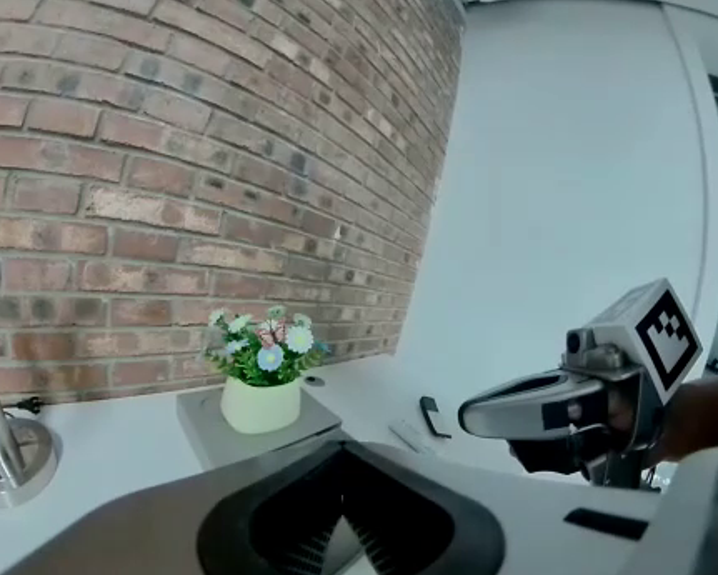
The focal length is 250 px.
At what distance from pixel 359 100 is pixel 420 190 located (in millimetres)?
438

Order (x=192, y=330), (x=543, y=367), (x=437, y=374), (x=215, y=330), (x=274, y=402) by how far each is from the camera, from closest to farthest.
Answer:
1. (x=274, y=402)
2. (x=192, y=330)
3. (x=215, y=330)
4. (x=543, y=367)
5. (x=437, y=374)

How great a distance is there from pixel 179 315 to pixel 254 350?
219 mm

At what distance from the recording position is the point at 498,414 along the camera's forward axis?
15.0 cm

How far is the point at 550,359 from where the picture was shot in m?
0.777

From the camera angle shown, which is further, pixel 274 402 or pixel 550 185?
pixel 550 185

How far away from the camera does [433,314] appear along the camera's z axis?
3.445ft

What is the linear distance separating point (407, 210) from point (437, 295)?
0.372 meters

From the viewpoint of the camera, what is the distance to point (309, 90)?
0.506m

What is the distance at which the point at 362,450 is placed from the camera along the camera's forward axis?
0.091m

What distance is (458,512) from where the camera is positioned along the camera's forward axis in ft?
0.141

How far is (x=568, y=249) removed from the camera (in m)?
0.783

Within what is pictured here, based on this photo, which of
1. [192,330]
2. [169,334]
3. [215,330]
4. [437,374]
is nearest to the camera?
[169,334]

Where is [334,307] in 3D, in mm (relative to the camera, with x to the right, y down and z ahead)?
(-73, 58, 736)

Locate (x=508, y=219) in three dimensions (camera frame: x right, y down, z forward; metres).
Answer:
(0.582, -0.276, 0.915)

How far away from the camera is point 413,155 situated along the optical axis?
88.1cm

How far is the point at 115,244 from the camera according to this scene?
301 mm

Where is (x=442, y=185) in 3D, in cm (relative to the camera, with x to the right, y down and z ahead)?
(36.8, -45.3, 107.7)

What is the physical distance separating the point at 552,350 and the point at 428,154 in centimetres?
87.4

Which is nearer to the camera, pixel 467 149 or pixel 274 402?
pixel 274 402

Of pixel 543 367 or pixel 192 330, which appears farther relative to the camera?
pixel 543 367

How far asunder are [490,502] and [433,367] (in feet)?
3.462

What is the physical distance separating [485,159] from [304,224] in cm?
86.1
